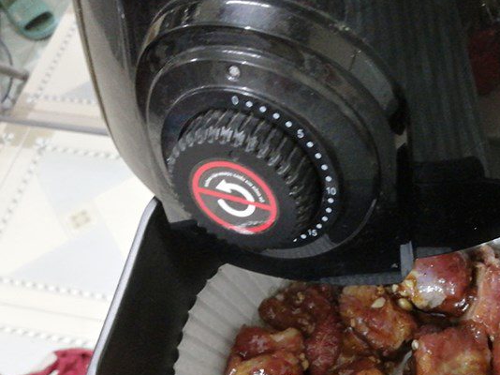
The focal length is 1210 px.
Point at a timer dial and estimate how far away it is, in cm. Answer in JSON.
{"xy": [245, 178], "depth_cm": 40.0}
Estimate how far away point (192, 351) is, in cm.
56.0
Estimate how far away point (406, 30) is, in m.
0.39
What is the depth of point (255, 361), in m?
0.56
